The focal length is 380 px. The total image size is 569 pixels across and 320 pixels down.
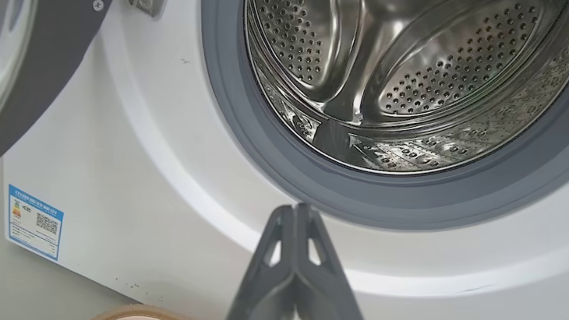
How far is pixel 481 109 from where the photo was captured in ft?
2.234

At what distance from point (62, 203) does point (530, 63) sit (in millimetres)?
732

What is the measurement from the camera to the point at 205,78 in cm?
34.8

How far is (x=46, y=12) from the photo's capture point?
0.239 meters

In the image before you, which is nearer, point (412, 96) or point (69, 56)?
point (69, 56)

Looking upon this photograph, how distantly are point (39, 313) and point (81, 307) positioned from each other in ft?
0.159

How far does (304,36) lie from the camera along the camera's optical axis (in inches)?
27.61

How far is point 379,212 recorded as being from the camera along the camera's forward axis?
14.96 inches

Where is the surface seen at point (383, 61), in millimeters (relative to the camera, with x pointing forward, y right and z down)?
(690, 174, -174)

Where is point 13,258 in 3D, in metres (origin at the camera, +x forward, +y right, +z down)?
(0.524, -0.370, 0.134)

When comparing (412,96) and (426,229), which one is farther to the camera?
(412,96)

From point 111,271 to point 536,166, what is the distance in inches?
19.79

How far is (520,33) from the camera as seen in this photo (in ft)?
2.069

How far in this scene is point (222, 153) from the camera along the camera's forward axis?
38.8cm

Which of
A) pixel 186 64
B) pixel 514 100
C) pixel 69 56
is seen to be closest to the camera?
pixel 69 56

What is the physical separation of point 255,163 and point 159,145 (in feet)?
0.313

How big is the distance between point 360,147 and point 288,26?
252 millimetres

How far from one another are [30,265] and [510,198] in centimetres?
59.7

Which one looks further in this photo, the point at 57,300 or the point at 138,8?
the point at 57,300

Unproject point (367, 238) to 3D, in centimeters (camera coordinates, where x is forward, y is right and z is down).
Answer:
(40.6, 8.9, 8.5)

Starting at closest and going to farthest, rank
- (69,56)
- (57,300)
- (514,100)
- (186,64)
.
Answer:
(69,56), (186,64), (57,300), (514,100)

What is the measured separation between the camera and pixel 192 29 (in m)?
0.328

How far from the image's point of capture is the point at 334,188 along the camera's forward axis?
0.389m
